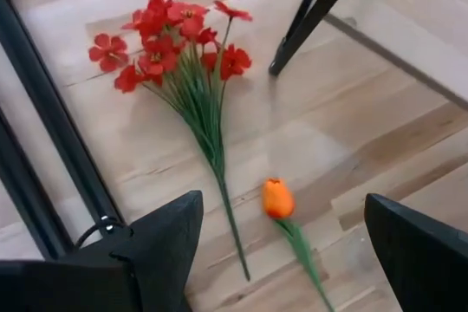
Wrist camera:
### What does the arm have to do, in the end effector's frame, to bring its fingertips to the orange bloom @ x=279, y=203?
right by 7 millimeters, down by 93 millimeters, forward by 171 millimeters

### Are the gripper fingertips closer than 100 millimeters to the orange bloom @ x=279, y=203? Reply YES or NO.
NO

